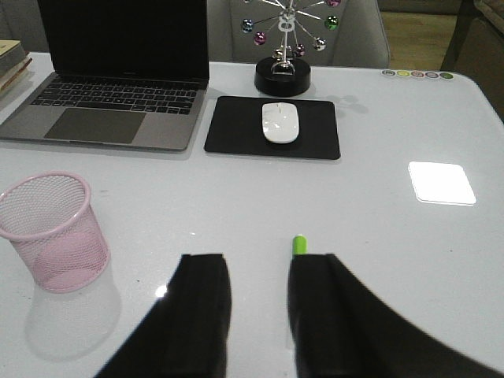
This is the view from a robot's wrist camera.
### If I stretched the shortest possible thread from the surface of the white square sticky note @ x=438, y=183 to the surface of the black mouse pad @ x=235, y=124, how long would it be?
3.9 inches

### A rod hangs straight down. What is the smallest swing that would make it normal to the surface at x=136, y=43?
82°

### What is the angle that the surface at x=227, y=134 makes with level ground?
0°

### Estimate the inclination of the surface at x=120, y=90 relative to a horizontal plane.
0°

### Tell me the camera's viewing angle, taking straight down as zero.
45°

